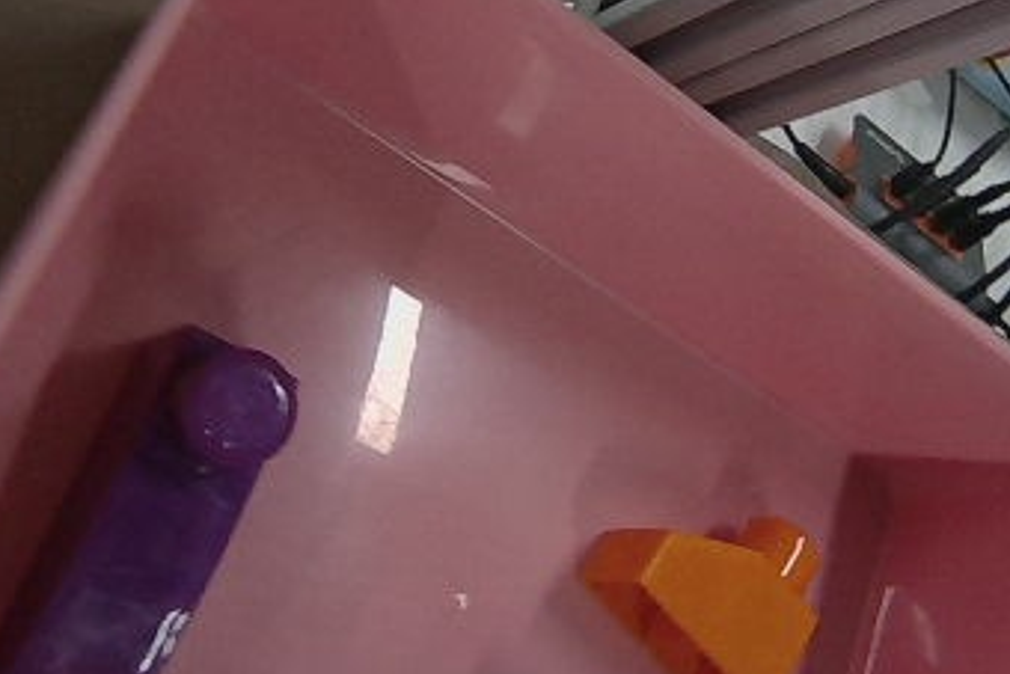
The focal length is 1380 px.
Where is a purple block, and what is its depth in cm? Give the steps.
Position in the image: (206, 408)
Opposite edges: (70, 507), (209, 574)
Span in pixels = sqrt((209 - 70)^2 + (574 - 507)^2) = 154 px
True span: about 3.6 cm
Distance from the camera = focal length * true span / span in pixels = 1380 * 3.6 / 154 = 32.3 cm
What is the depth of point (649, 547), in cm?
40.1
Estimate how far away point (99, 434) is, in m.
0.336
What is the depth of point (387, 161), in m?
0.406
